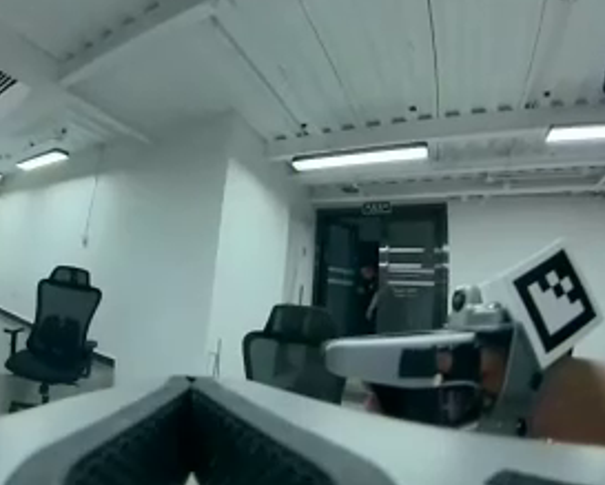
nearer to lens (the point at column 85, row 200 / the point at column 470, row 193) ... The point at column 85, row 200
nearer to lens (the point at column 67, row 222 / the point at column 386, row 315) ... The point at column 67, row 222
the point at column 459, row 136 camera range ... 302 centimeters
